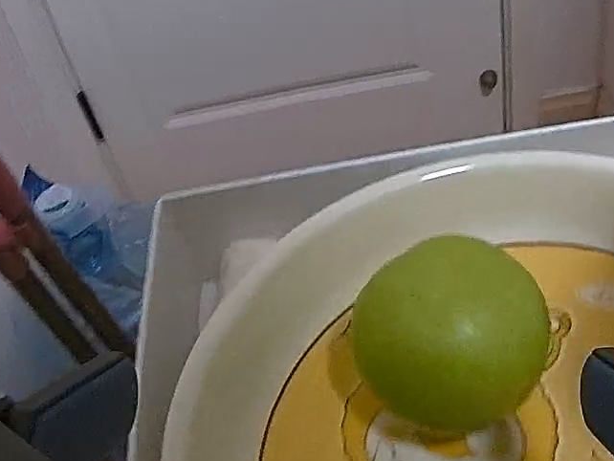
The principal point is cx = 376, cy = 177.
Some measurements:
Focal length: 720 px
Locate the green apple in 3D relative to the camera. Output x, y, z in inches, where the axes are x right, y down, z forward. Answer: (0.9, 1.3, 6.9)
